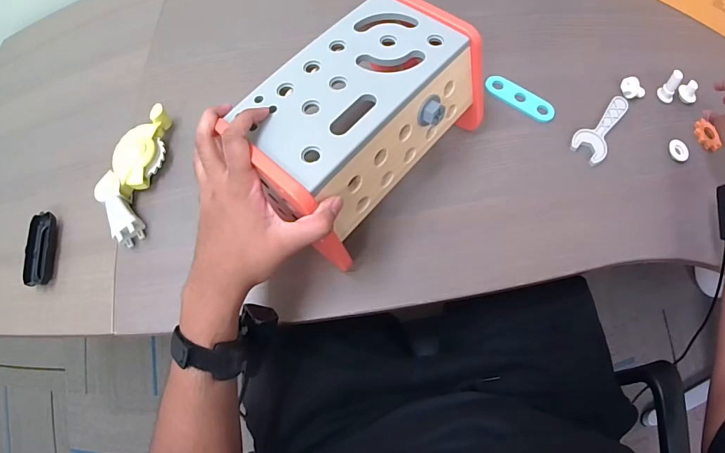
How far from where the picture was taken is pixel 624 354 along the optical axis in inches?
42.05

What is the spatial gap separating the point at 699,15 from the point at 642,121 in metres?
0.377

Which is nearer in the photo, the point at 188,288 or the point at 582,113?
the point at 188,288

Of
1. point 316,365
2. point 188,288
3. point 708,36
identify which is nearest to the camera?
point 188,288

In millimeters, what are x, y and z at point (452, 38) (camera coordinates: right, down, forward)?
(89, -185, 391)

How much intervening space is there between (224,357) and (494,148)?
0.390 metres

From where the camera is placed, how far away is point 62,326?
47.9cm

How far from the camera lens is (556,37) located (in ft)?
1.902

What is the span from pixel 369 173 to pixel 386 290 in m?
0.143

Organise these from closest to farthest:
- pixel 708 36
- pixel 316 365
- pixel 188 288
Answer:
pixel 188 288, pixel 316 365, pixel 708 36

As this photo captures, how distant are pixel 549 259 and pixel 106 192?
0.560 m

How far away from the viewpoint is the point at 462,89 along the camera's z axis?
1.464ft

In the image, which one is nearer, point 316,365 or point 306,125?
point 306,125

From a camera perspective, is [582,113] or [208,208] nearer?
[208,208]

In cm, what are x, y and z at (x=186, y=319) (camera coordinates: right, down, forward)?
(-15.2, 8.2, 34.6)

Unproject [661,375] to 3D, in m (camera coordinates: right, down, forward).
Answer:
(0.365, 0.188, 0.411)

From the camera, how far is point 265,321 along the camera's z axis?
0.395 m

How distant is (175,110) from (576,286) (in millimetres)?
643

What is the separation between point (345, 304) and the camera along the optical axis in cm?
46.4

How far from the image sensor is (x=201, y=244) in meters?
0.356

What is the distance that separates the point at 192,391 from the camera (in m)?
0.329

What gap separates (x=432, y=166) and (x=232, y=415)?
354 millimetres

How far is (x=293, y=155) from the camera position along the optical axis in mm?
353
